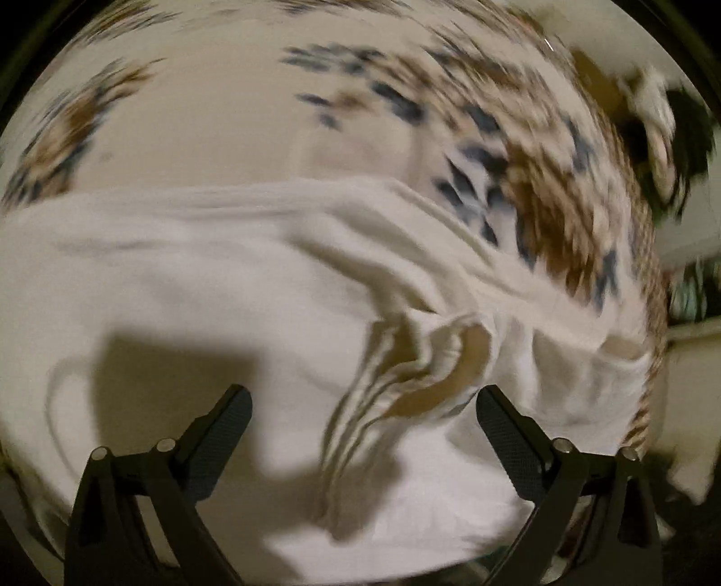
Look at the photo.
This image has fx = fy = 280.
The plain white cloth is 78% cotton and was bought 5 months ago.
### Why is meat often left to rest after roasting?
So it keeps more of its juices.

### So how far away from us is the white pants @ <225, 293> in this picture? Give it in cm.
12.4 cm

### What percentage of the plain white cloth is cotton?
The plain white cloth is 78% cotton.

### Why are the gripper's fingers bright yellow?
They aren't yellow; they're black.

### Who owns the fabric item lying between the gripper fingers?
Can't tell from the photo.

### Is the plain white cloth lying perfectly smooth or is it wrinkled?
Wrinkled, with bunched-up folds.

